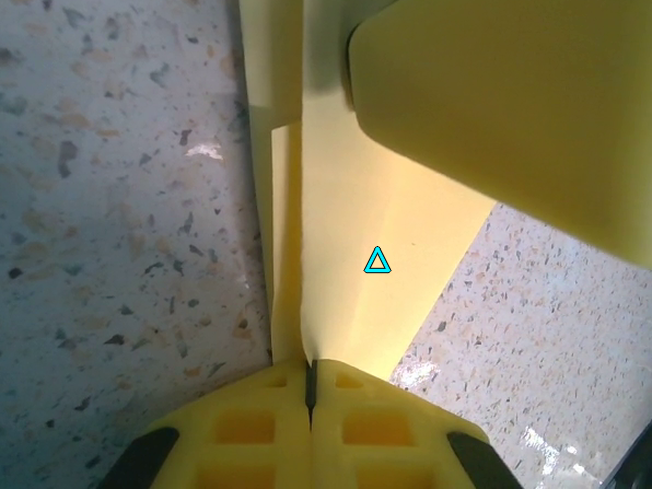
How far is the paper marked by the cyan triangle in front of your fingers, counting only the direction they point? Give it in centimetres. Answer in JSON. {"value_cm": 1.7}
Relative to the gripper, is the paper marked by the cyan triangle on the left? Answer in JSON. {"value": false}
